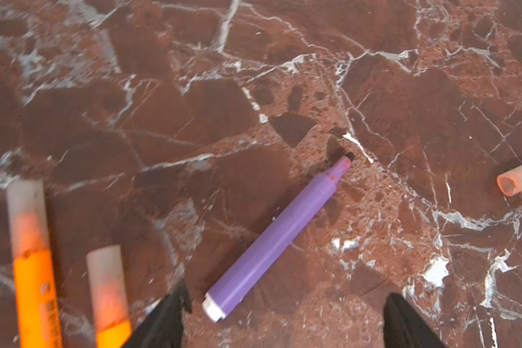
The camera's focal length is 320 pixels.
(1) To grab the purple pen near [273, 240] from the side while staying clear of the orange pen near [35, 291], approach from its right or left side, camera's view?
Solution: right
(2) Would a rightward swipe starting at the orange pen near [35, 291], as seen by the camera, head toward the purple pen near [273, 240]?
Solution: yes
